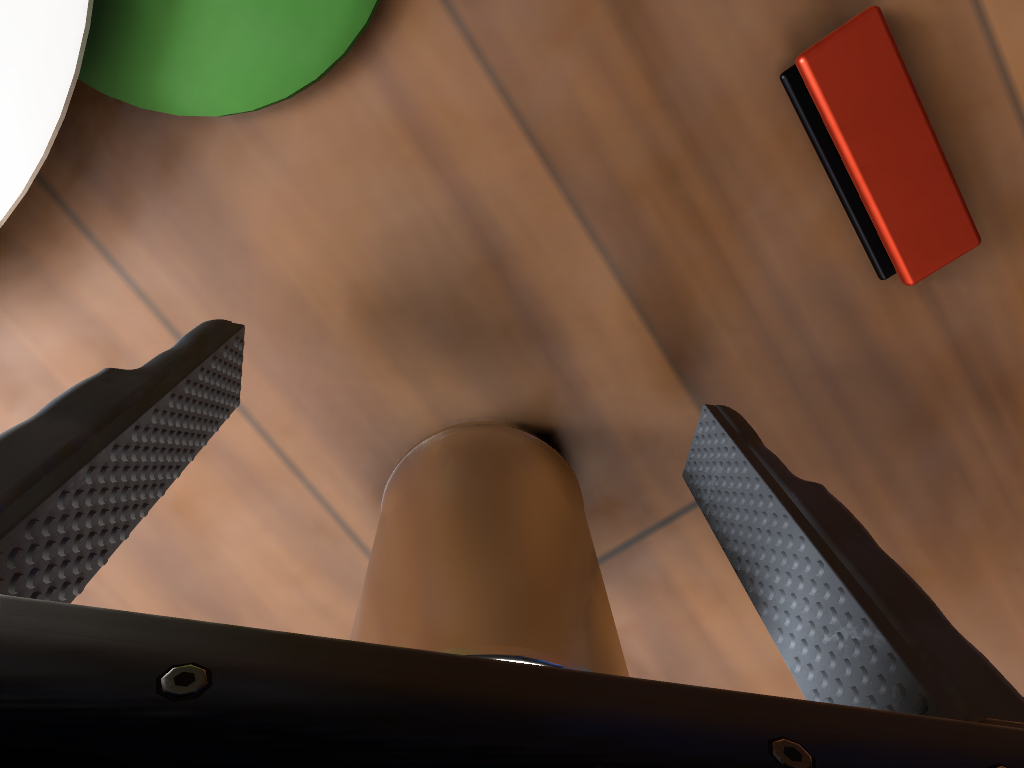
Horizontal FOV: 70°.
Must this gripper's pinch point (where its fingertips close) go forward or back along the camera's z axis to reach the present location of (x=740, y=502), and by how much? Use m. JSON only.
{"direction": "back", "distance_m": 0.034}

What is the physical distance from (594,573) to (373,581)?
5.4 centimetres

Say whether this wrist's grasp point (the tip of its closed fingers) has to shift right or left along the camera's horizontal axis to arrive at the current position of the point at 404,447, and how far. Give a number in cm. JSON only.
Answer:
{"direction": "left", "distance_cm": 2.4}

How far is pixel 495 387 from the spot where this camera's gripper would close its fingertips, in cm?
2.4

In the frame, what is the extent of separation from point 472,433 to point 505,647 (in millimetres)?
100

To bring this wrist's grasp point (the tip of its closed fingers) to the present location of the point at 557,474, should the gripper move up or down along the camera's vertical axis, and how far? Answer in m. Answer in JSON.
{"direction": "down", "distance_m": 0.022}

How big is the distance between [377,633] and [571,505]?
74 mm

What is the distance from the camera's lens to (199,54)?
18.8cm

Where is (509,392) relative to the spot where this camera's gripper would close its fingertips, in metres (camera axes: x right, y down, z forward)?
(0.010, -0.003, 0.024)

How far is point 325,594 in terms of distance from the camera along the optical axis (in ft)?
0.832

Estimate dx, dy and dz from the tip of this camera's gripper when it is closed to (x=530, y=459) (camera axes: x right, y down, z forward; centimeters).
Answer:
(1.6, 1.7, 0.9)

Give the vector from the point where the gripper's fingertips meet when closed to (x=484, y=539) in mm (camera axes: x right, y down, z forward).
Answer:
(4, 30, -39)

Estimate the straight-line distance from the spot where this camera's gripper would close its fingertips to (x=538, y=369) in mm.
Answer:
30

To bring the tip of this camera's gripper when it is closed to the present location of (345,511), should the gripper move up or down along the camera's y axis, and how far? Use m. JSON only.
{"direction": "down", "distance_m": 0.037}

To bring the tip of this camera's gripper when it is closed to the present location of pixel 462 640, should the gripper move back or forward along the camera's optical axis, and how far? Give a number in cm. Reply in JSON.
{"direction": "back", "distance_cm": 7.2}

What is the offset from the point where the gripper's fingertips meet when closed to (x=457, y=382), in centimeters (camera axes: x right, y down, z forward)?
(-0.6, -0.6, 2.2)

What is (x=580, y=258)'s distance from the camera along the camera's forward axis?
0.218 m

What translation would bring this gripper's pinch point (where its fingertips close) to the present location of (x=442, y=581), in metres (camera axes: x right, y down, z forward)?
(-0.004, 0.036, -0.053)

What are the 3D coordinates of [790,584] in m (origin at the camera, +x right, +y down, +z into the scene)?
(0.056, 0.040, 0.146)

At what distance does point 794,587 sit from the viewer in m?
0.143
